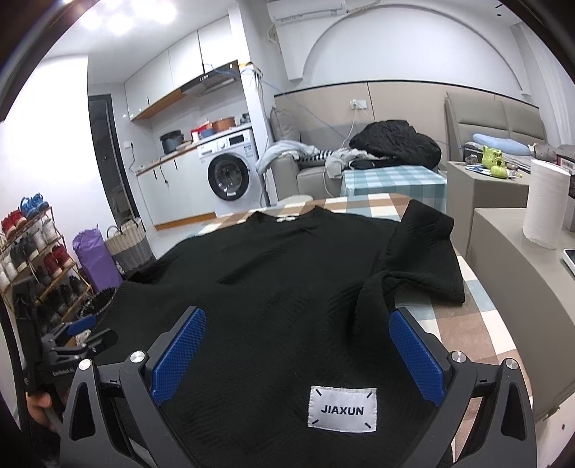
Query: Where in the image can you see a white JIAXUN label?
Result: (343, 409)
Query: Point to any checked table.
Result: (478, 324)
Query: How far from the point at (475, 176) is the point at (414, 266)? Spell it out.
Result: twenty-five inches
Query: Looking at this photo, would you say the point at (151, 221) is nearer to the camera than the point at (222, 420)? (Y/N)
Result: N
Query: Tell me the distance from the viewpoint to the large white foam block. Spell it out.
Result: can't see any large white foam block
